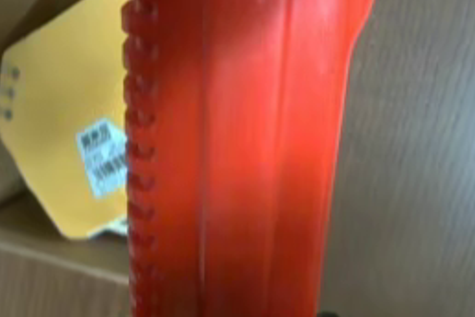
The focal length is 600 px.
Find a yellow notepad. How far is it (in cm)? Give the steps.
Position in the image: (61, 74)
Edges: (60, 17), (60, 231)
Size in pixels = 231 - 17 = 214 px
Real size ≈ 8.1 cm
Depth = focal length · real size / size in pixels = 600 · 8.1 / 214 = 22.7 cm
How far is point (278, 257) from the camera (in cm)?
7.4
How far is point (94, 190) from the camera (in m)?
0.226
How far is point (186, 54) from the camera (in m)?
0.067
